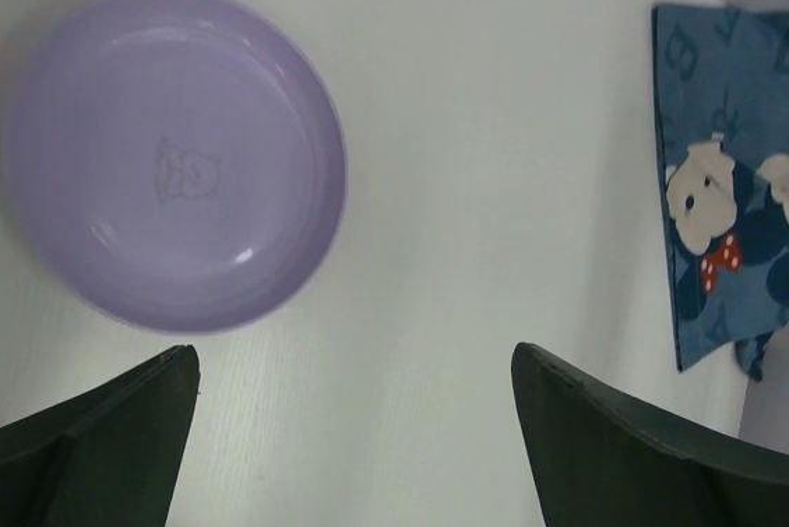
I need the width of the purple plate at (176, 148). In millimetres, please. 201mm
